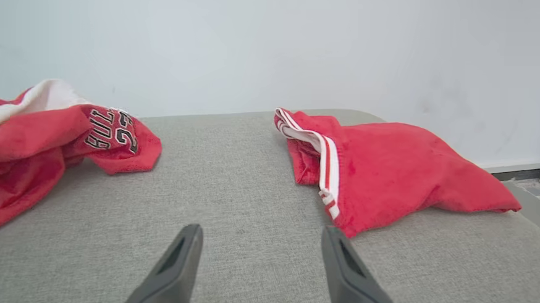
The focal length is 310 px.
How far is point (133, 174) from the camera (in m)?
0.29
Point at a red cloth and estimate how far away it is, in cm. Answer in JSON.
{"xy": [386, 170], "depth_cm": 26.7}
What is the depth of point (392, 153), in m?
0.29
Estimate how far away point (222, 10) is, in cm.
56.9
